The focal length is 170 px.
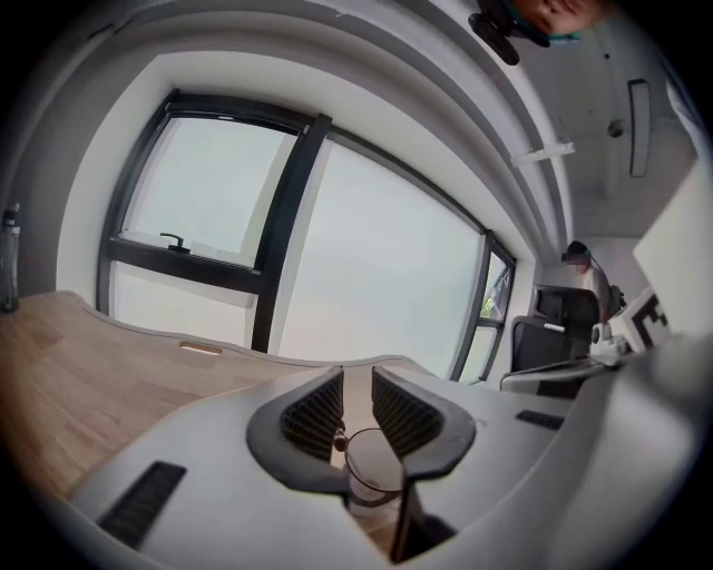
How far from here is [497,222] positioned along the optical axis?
1.168m

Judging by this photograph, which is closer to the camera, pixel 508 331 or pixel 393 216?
pixel 393 216

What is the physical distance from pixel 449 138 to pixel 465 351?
1687 mm

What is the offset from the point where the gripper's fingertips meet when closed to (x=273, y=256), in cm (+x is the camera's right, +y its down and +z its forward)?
(-35.0, -16.9, 54.4)

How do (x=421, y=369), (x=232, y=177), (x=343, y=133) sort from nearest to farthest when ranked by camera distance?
(x=421, y=369)
(x=232, y=177)
(x=343, y=133)

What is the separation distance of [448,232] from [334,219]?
903 mm

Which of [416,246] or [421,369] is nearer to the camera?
[421,369]

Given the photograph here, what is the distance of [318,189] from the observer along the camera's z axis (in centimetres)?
79.0

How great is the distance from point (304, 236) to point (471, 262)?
142.3cm

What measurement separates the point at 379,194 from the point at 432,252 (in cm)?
55.4

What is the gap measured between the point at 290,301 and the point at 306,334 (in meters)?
0.199

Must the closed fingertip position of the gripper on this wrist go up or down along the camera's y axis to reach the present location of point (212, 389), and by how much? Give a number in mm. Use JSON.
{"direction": "down", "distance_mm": 138}

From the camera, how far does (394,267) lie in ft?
3.333

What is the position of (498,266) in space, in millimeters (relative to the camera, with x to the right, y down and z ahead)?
(1716, -215, 1665)

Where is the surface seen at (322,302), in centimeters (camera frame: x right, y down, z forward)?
(-17.3, 9.3, 86.1)

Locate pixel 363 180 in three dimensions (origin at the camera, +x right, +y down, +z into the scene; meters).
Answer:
(0.045, -0.599, 0.880)

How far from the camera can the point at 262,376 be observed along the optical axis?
31.3cm

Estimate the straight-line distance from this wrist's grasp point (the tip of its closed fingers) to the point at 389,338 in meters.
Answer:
1.017

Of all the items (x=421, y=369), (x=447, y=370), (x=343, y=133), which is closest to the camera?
(x=421, y=369)

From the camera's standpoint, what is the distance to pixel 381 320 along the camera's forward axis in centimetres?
101.6

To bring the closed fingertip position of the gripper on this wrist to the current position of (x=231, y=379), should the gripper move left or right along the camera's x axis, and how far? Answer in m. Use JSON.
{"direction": "left", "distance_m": 0.260}

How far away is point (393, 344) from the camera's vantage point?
3.536 ft

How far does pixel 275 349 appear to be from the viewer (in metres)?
0.780

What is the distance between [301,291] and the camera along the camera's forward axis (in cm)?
81.3

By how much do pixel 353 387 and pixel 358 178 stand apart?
0.988 meters

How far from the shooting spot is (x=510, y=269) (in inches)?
70.40
